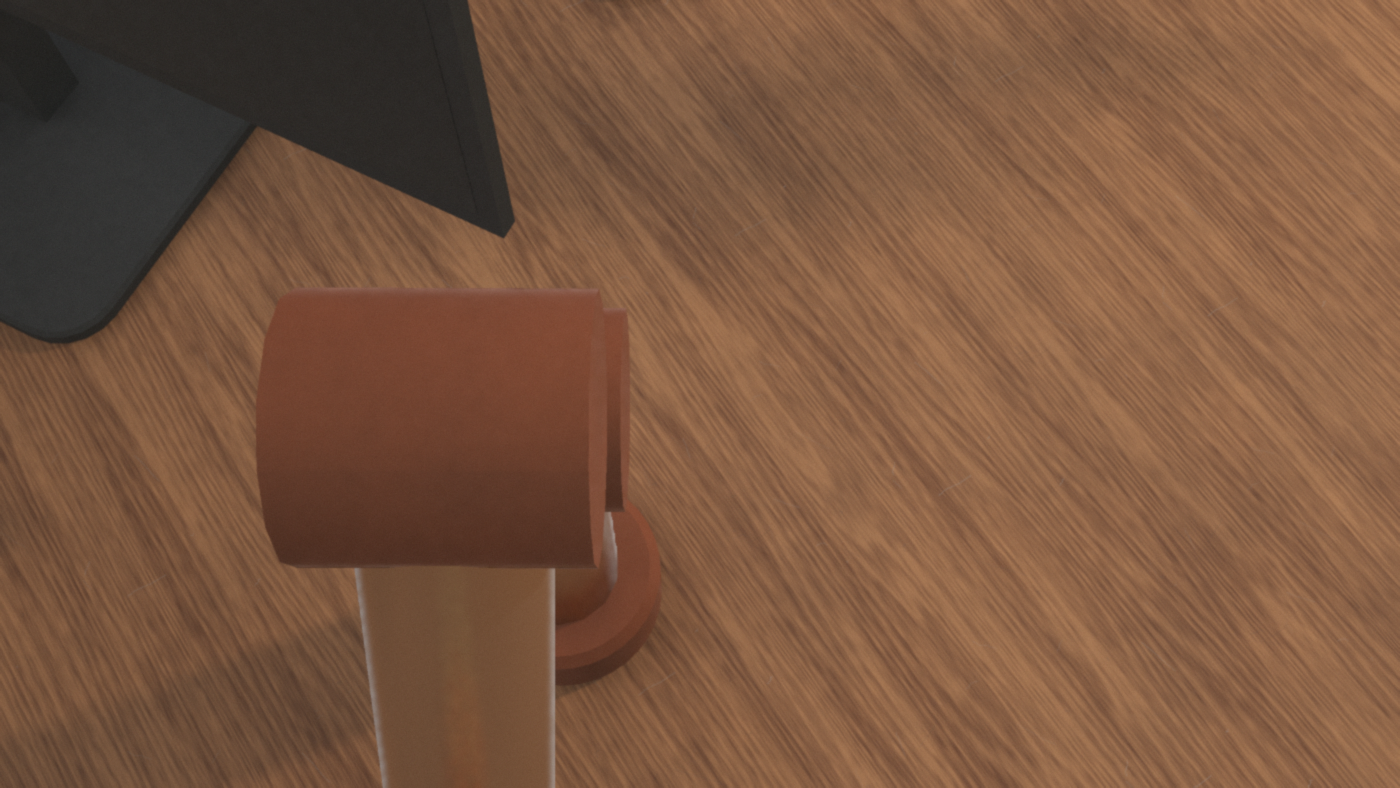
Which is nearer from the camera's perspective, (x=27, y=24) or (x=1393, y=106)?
(x=27, y=24)

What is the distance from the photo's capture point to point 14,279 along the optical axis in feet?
2.163

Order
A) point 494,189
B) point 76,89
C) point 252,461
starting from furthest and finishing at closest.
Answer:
1. point 76,89
2. point 252,461
3. point 494,189

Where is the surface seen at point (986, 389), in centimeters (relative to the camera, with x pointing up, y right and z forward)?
(0.2, 12.4, 65.0)

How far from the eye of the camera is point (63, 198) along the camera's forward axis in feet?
2.218

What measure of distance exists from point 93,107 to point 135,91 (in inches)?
0.79

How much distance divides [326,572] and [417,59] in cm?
25.0

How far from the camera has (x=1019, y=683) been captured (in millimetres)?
599

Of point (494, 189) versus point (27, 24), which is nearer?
point (494, 189)

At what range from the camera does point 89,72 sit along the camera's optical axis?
0.704 meters

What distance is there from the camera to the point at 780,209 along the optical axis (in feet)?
2.252

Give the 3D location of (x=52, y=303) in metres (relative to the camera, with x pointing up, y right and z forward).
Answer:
(0.039, -0.282, 0.655)

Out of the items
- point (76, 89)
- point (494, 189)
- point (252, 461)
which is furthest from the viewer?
point (76, 89)

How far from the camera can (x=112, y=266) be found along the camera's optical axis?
0.662m

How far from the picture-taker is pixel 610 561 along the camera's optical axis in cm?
55.1

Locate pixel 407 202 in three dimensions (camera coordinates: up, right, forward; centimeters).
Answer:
(8.8, -13.4, 68.7)

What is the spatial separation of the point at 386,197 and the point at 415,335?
16.09 inches

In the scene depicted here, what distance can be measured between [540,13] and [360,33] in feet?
0.950

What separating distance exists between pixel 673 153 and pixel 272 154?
18.6cm

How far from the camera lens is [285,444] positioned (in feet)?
0.953

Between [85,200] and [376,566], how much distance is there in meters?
0.433

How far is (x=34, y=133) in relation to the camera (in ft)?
2.263
